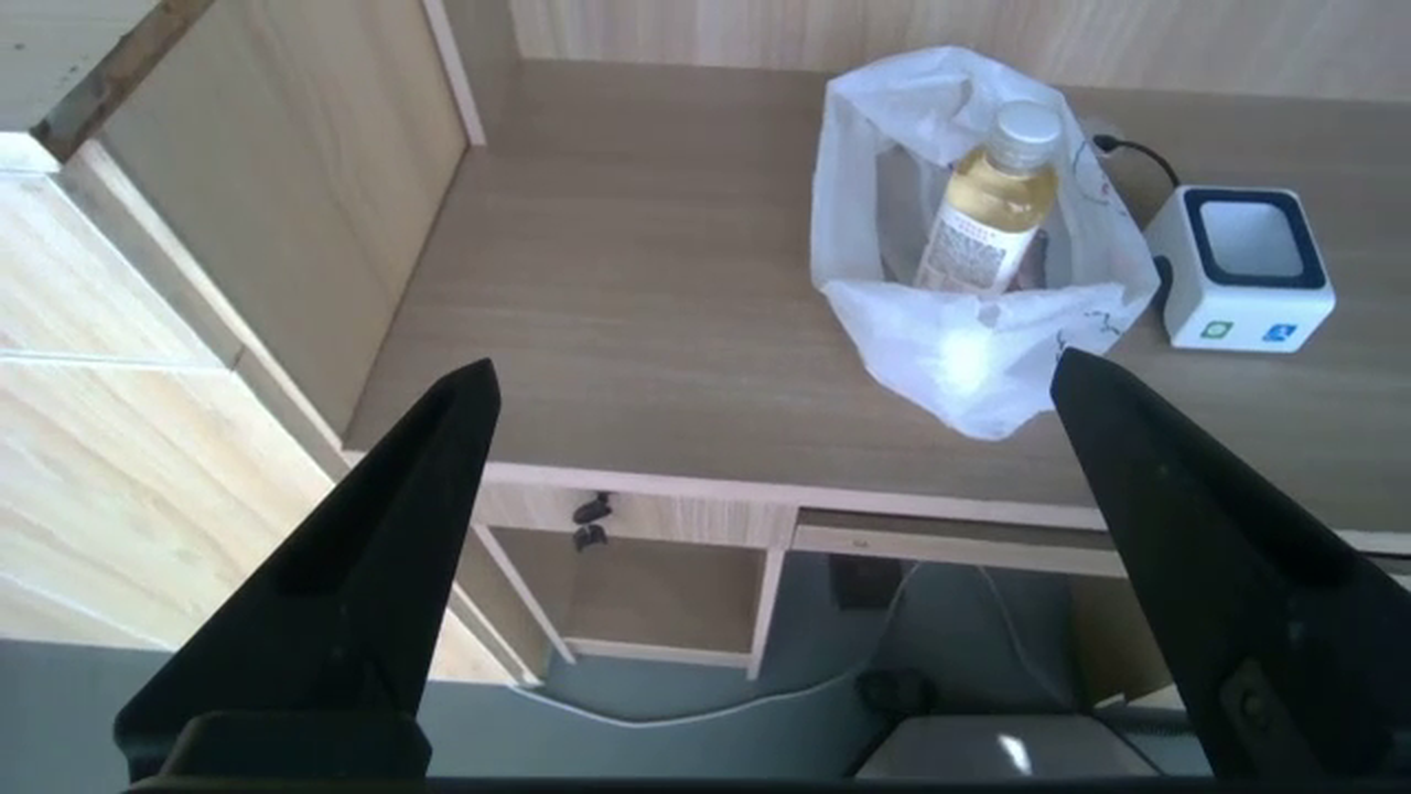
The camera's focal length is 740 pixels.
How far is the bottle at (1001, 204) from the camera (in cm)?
44.4
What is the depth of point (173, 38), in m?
0.341
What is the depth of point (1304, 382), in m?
0.542
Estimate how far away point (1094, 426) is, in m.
0.115
